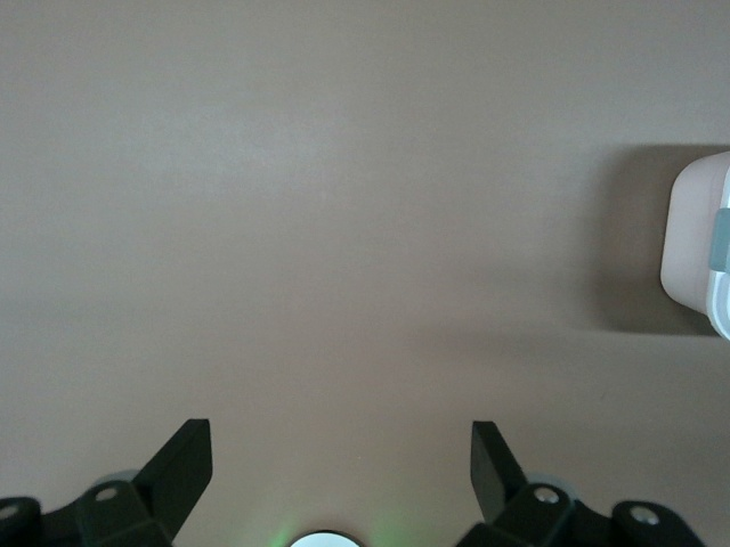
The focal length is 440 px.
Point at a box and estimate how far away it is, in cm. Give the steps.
Position in the image: (695, 244)
Endpoints: (695, 161), (695, 310)
Size in the image = 310 − 161 = 149 px
True size ≈ 18.1 cm
Depth = focal length × true size / size in the image = 440 × 18.1 / 149 = 53.4 cm
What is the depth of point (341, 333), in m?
0.636
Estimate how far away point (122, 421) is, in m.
0.675
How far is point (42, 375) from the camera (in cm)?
66.7
